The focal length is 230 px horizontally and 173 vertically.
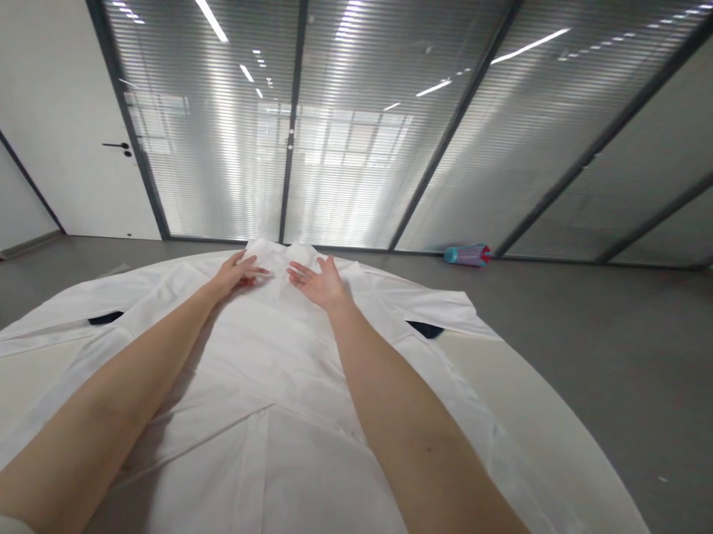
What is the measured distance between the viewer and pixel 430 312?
496 mm

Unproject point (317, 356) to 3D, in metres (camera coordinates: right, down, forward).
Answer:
(-0.055, 0.170, 0.334)

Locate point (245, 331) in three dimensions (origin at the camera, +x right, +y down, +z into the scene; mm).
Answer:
(-170, 136, 336)

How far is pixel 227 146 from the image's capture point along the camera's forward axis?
3.06m

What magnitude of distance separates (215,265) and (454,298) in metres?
0.52

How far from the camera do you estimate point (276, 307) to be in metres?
0.40

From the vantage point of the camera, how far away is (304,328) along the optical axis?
14.83 inches

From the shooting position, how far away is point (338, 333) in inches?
14.52

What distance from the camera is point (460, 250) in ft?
8.35

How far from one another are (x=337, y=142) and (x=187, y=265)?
7.31 m

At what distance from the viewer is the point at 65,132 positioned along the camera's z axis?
1114 millimetres

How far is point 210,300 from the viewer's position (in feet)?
1.12

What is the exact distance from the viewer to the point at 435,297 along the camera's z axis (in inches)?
21.30

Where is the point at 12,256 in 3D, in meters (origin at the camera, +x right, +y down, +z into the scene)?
(-2.893, -0.124, 1.269)
